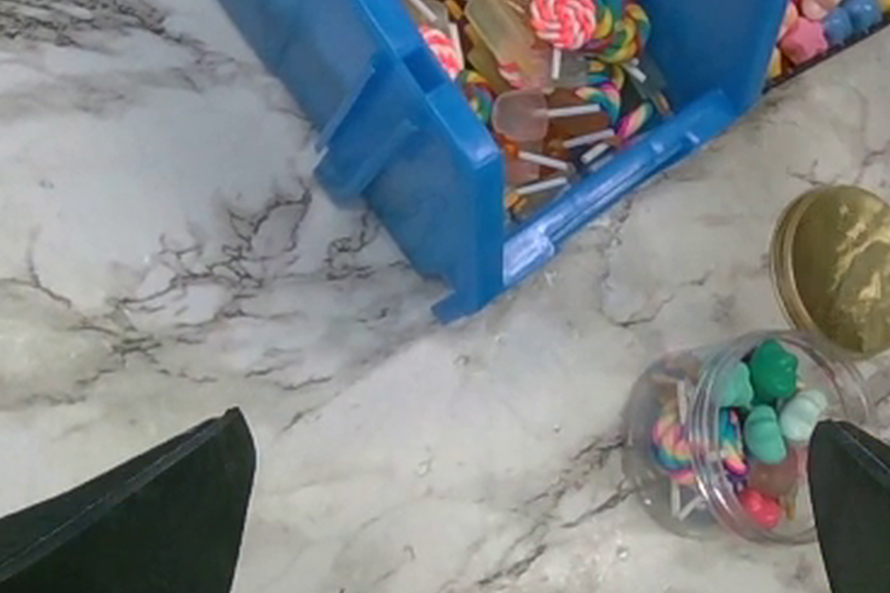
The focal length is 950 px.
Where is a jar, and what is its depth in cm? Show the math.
Location: (695, 473)
Edges: (738, 537), (755, 334)
Apparent size = √((755 − 738)² + (537 − 334)²) = 204 px
Real size ≈ 7.8 cm
Distance from the camera = focal length × real size / apparent size = 950 × 7.8 / 204 = 36.3 cm
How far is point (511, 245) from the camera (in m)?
0.319
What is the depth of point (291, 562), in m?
0.328
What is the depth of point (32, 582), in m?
0.088
